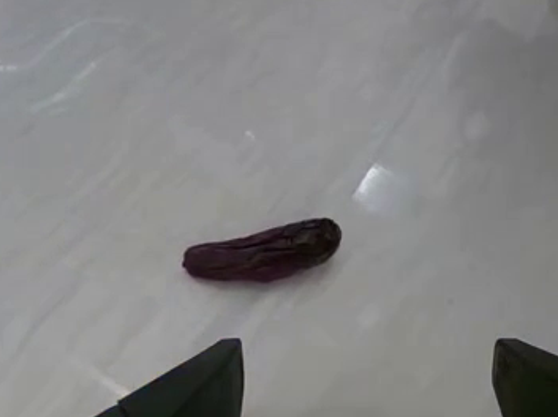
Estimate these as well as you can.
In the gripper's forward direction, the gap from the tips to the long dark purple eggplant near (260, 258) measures 3.2 in.
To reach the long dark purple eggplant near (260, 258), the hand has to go left.
